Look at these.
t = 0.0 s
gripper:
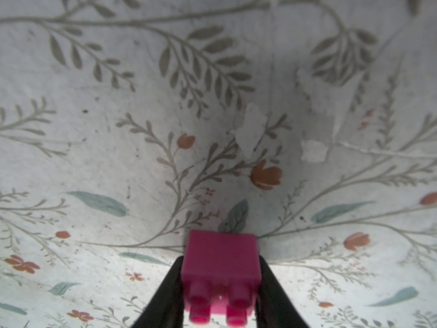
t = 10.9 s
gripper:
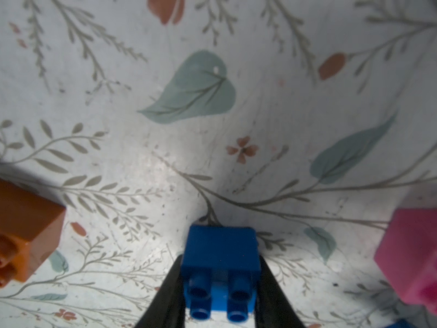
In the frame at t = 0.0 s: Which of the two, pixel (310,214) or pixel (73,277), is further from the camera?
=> Pixel (73,277).
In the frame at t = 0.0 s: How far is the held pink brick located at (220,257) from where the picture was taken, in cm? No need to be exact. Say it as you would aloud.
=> Eight centimetres.
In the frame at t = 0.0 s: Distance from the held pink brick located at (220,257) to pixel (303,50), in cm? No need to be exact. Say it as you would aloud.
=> Eight centimetres.
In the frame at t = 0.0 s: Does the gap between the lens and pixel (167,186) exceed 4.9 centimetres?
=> Yep.
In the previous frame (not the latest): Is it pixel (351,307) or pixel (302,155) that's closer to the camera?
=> Pixel (302,155).
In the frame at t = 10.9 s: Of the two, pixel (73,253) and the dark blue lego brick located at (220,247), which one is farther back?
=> Pixel (73,253).
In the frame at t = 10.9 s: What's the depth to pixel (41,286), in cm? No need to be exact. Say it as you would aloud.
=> Twelve centimetres.
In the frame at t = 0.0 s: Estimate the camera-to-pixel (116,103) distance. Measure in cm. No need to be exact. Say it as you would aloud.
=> Six centimetres.
